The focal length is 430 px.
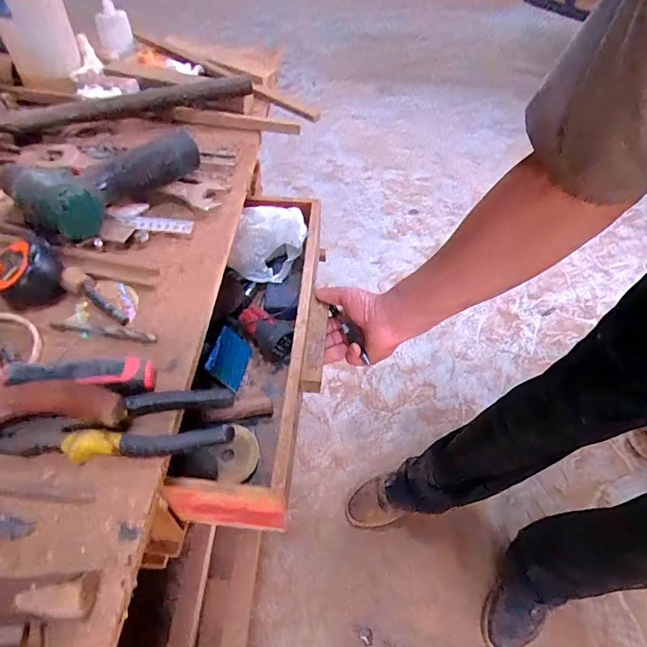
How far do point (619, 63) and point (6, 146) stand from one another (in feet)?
2.171

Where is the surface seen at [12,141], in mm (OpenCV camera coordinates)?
(-411, -240, 566)

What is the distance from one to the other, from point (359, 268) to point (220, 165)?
0.931m

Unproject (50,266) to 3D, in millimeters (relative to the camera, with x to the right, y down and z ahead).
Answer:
(-266, -56, 415)

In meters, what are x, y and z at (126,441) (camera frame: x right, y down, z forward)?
(-0.150, 0.091, 0.321)

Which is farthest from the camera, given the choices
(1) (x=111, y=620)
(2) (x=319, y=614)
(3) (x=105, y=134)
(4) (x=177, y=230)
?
(2) (x=319, y=614)

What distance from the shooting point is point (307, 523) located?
0.948 meters

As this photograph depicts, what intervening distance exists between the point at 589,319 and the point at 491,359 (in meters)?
0.371

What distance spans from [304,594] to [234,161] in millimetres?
810

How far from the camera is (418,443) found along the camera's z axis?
1080mm

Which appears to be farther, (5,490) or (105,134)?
(105,134)

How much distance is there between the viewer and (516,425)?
65.6cm

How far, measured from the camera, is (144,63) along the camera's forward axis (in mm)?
720

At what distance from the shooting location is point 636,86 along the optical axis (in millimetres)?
280

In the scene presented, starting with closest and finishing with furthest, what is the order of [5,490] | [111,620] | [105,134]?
[111,620], [5,490], [105,134]

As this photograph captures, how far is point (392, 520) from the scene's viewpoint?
0.941 metres

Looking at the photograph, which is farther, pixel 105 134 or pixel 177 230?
pixel 105 134

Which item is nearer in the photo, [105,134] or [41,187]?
[41,187]

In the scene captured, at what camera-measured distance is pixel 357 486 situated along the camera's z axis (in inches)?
39.56

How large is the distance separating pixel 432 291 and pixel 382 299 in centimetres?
6.4

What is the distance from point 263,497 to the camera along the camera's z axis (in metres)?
0.399

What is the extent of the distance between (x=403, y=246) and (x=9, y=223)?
1.242 meters

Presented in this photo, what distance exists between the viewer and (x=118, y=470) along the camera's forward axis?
1.060ft
